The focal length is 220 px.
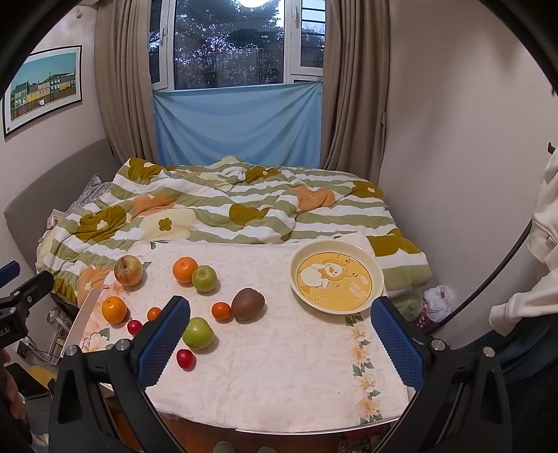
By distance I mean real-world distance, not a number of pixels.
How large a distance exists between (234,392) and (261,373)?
5.4 centimetres

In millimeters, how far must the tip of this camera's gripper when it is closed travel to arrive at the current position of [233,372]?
249

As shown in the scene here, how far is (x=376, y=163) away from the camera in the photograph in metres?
1.341

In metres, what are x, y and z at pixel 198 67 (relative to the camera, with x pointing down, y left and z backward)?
(-1.284, 0.609, -1.134)

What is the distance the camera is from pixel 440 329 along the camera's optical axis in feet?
2.189

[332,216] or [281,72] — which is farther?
[281,72]

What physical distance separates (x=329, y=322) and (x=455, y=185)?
777 millimetres

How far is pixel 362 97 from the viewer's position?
1134 mm

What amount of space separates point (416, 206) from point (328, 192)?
1.584 ft

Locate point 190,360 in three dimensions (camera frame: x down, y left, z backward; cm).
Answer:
(19.7, 14.3, -28.3)

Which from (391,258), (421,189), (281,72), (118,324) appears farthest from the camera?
(281,72)

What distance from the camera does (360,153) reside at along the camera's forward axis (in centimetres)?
141.1

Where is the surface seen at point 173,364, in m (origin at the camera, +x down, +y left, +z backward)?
(0.215, 0.180, -0.285)

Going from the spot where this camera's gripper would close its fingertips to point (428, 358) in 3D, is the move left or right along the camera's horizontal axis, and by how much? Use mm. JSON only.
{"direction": "right", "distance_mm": 55}

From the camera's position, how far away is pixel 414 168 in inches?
36.76

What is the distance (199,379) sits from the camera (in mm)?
271

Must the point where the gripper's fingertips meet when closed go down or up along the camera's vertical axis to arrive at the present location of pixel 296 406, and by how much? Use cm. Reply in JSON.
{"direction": "down", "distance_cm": 21.2}

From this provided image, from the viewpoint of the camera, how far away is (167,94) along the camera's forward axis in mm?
1221

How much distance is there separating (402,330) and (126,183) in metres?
1.394

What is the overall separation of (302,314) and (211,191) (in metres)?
0.867

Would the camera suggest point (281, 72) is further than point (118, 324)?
Yes

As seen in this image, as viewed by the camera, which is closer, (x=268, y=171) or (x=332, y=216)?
(x=332, y=216)

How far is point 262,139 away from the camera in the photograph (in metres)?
1.513

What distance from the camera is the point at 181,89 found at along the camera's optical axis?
122.9 cm

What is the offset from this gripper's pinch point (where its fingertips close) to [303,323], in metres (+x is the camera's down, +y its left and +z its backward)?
(0.117, -0.042, -0.234)

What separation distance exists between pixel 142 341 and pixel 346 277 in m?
0.426

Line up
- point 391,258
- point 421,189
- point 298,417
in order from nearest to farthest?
point 298,417, point 391,258, point 421,189
